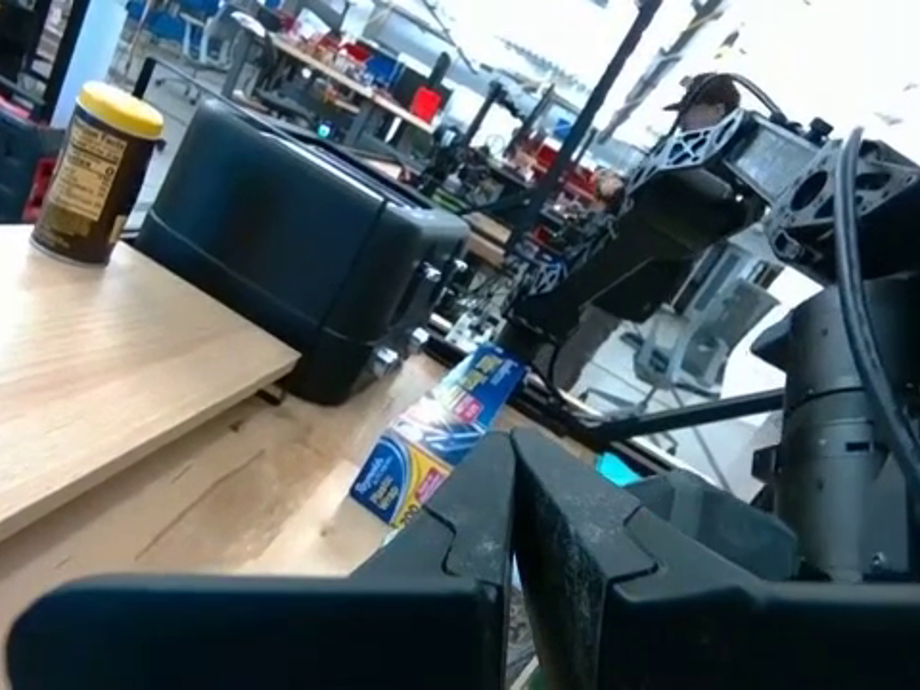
In camera coordinates, the yellow-lidded jar at (115,127) has a depth of 388 mm.
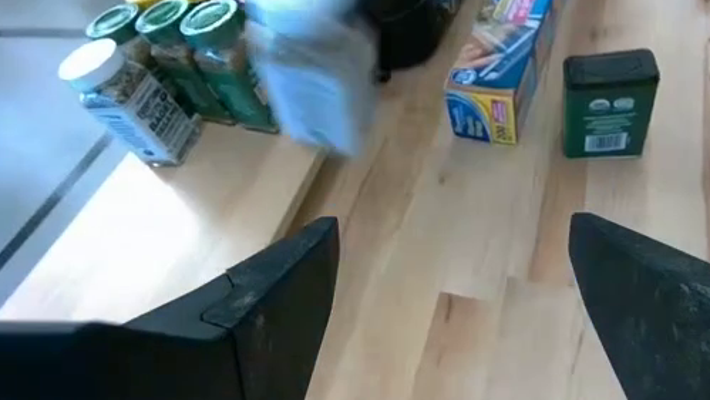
In camera coordinates, the green-lidded jar at (212,23) has a depth of 331 mm.
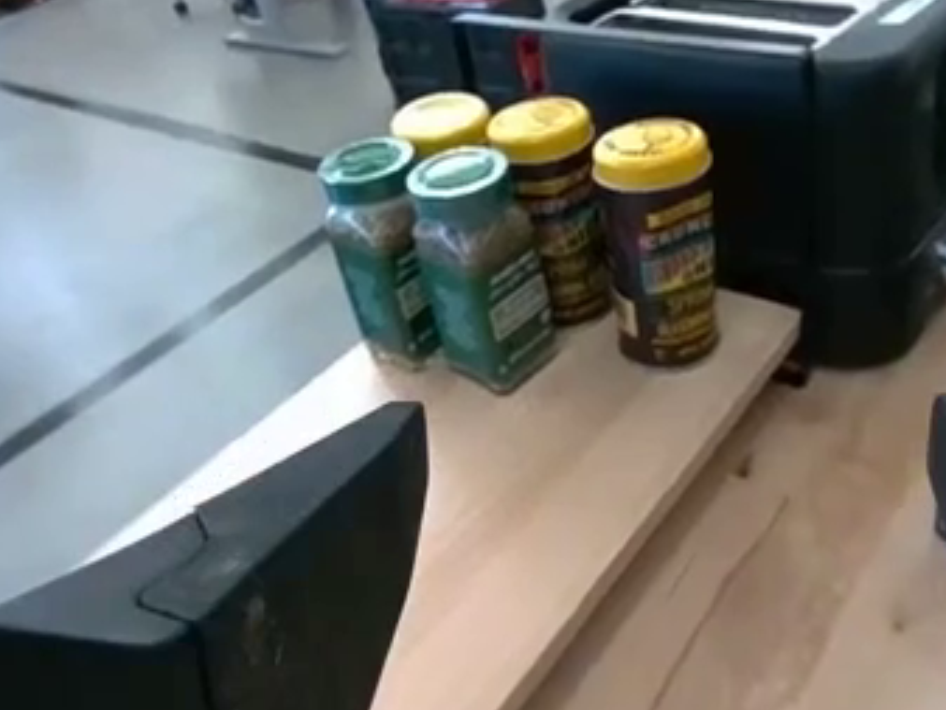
In camera coordinates, the green-lidded jar at (475,231) has a depth of 390 mm.
